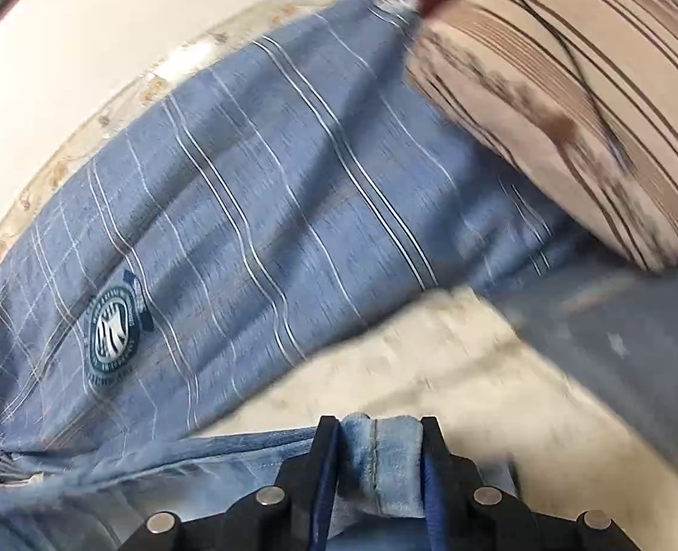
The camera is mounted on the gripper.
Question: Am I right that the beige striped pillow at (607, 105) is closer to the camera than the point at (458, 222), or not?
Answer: yes

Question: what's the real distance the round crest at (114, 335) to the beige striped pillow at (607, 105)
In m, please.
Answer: The distance of the round crest at (114, 335) from the beige striped pillow at (607, 105) is about 0.611 m.

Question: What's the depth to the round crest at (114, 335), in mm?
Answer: The distance from the camera to the round crest at (114, 335) is 440 mm.

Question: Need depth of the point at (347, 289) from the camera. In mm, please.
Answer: Along the camera's viewing axis, the point at (347, 289) is 389 mm out.

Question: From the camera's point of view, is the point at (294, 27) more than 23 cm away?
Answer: yes

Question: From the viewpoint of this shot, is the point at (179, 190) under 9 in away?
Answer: no

